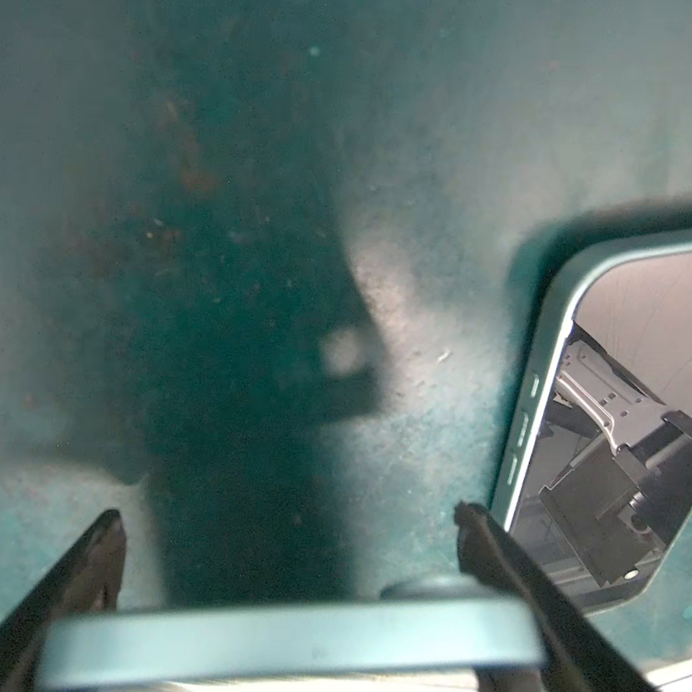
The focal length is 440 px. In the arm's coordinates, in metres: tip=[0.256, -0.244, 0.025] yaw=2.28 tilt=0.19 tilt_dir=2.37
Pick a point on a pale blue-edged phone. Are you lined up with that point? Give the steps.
Pale blue-edged phone: pixel (288, 648)
Where the gripper would land: (264, 465)
Offset right in the picture ≈ -0.005 m (measured parallel to the ground, though from here the point appears right of the landing spot)
Offset up in the picture ≈ 0.022 m (measured parallel to the ground, though from here the point appears below the landing spot)
Picture right, in the arm's axes = (cos(yaw), sin(yaw)) = (cos(2.28), sin(2.28)) = (-0.651, 0.759)
Picture up, in the arm's axes = (-sin(yaw), cos(yaw)) = (-0.759, -0.651)
Move = offset right * picture right + offset up * picture up = -0.005 * (-0.651, 0.759) + 0.022 * (-0.759, -0.651) = (-0.013, -0.018) m
New position = tip + move = (0.256, -0.244) + (-0.013, -0.018) = (0.243, -0.262) m
Distance to move = sqrt((-0.013)^2 + (-0.018)^2) = 0.022 m
Lined up (within 0.02 m)? 0.022 >= 0.02, so no
